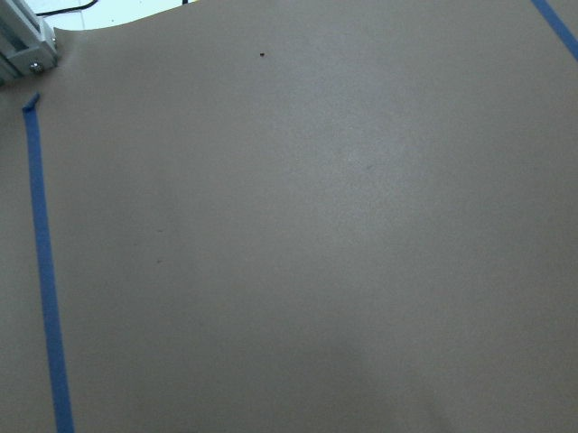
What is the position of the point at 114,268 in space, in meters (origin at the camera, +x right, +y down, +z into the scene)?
(-0.115, 0.035, 0.272)

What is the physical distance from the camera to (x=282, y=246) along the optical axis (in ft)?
0.878

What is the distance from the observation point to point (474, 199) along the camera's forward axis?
267 mm

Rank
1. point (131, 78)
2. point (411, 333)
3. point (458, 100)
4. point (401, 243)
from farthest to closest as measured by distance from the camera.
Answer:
point (131, 78) > point (458, 100) > point (401, 243) > point (411, 333)

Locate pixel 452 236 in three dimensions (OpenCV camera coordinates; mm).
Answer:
(101, 14, 260)

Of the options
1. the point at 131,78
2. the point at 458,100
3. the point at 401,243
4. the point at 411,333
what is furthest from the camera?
the point at 131,78

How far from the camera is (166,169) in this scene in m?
0.296

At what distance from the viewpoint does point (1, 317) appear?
0.266 meters

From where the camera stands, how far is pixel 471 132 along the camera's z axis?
285 mm

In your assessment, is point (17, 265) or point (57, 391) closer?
point (57, 391)

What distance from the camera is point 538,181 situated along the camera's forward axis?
26.8cm

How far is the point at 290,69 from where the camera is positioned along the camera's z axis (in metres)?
0.319

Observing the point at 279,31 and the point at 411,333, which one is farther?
the point at 279,31

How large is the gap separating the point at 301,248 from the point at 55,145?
20.2 cm

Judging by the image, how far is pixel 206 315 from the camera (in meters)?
0.256

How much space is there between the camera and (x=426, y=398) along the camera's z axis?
0.228 m

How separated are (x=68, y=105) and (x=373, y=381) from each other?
29.7 centimetres

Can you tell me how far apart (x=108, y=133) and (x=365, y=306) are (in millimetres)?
223

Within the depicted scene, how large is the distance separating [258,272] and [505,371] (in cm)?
15.1

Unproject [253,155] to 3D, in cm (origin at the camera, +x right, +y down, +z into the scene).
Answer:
(-2.6, -4.2, 29.4)

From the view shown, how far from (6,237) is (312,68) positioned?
250 millimetres

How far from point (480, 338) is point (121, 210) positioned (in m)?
0.241

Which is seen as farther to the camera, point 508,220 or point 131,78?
point 131,78
